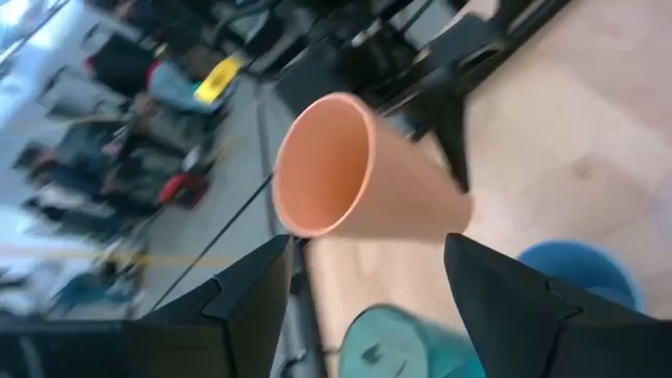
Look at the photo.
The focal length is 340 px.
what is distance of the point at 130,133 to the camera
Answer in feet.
13.6ft
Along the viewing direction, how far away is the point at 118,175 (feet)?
13.8ft
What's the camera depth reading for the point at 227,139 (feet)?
14.0ft
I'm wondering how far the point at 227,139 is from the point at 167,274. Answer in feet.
5.9ft
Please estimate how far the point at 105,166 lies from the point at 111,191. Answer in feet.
1.1ft
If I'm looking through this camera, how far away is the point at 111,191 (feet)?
13.8ft
